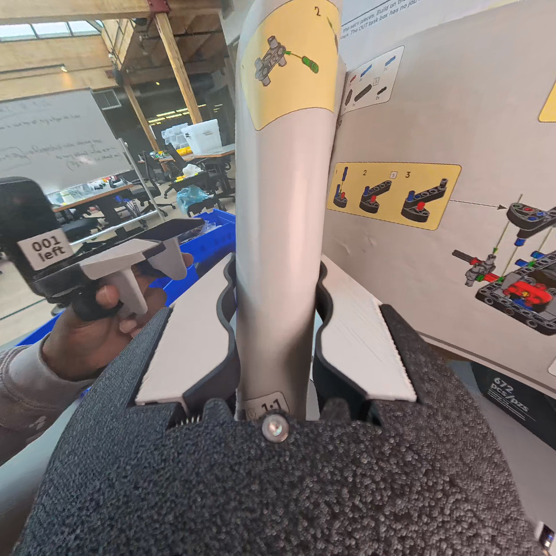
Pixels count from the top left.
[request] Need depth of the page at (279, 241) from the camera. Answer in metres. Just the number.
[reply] 0.097
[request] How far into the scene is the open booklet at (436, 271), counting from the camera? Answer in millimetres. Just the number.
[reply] 158
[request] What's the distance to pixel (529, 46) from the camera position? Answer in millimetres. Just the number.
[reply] 118
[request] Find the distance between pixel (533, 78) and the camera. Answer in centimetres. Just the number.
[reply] 11.9
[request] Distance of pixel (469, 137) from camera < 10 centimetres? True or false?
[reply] False
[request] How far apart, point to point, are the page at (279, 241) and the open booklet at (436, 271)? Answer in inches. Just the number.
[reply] 4.8
